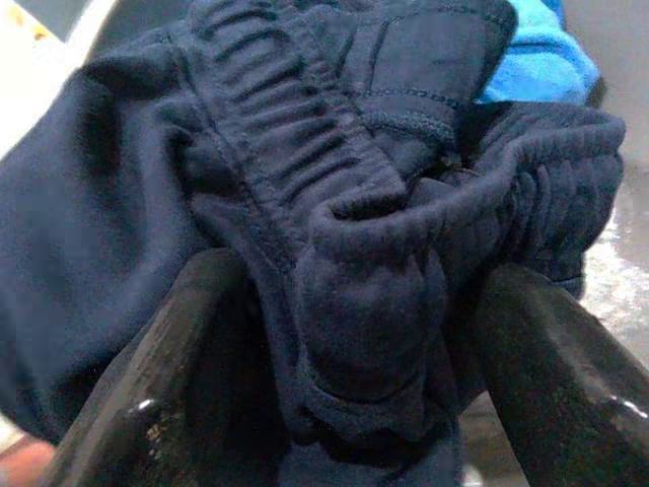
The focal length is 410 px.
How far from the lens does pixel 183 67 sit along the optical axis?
105mm

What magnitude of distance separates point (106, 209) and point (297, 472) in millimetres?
78

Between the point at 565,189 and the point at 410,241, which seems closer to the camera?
the point at 410,241

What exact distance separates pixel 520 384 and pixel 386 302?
28 mm

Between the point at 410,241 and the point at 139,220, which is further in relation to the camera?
the point at 139,220

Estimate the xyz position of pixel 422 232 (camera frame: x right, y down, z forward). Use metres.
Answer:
(0.016, -0.002, 0.069)

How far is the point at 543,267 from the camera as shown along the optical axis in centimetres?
9.8

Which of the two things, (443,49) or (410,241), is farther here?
(443,49)

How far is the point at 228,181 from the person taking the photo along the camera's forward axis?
9.7cm

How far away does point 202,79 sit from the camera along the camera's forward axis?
104mm

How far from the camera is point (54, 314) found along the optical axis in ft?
0.30

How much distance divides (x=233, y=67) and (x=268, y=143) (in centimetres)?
2.5

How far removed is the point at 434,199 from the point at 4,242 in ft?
0.31

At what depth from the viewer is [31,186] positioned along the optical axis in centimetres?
9.7

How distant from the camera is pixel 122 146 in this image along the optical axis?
0.10 metres

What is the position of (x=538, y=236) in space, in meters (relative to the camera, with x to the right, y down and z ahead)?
(0.046, -0.001, 0.090)

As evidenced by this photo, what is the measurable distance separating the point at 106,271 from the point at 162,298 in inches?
0.85

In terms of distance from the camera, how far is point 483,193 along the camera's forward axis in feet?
0.24

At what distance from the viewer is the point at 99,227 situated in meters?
0.10

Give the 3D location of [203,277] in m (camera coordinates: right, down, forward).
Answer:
(-0.025, 0.007, 0.082)

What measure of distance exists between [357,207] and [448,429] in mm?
59
